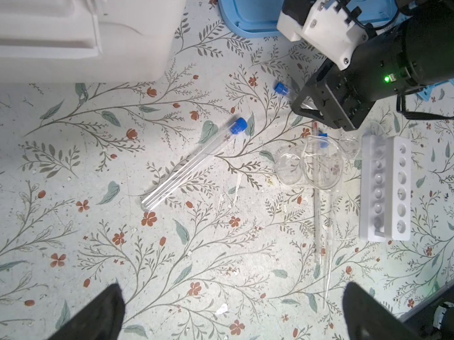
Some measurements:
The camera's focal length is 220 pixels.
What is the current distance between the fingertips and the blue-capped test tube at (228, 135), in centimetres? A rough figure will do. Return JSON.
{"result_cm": 22}
